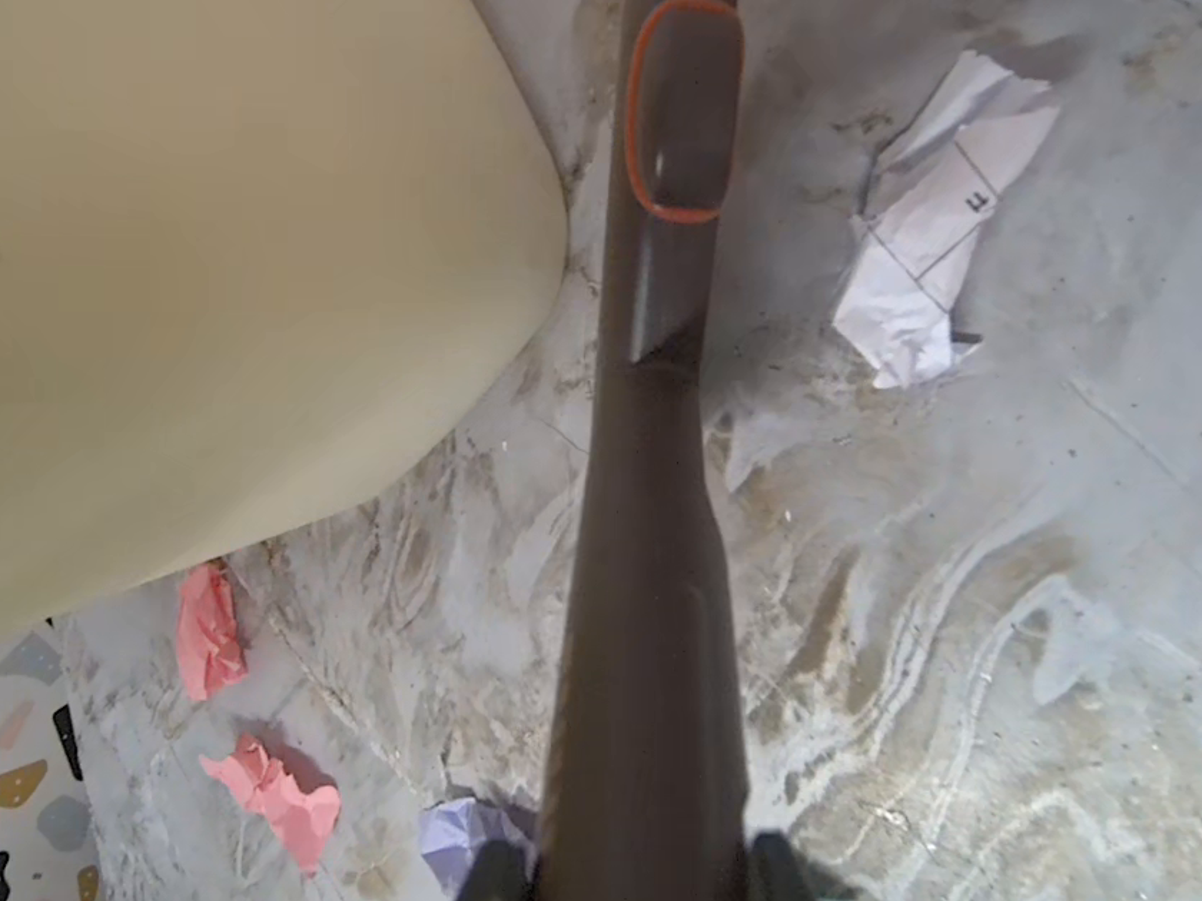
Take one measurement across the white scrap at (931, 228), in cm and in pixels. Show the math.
True span ≈ 7.3 cm
Opposite edges: (876, 373), (996, 62)
Span in the image = sqrt((996 - 876)^2 + (373 - 62)^2) = 333 px
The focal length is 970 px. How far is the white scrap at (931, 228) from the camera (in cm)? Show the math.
Depth = focal length * true span / span in the image = 970 * 7.3 / 333 = 21.3 cm
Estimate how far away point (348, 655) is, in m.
0.43
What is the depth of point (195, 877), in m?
0.56
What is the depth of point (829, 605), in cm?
26.2
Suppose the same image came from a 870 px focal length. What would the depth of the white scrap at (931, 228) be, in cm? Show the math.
Depth = focal length * true span / span in the image = 870 * 7.3 / 333 = 19.1 cm
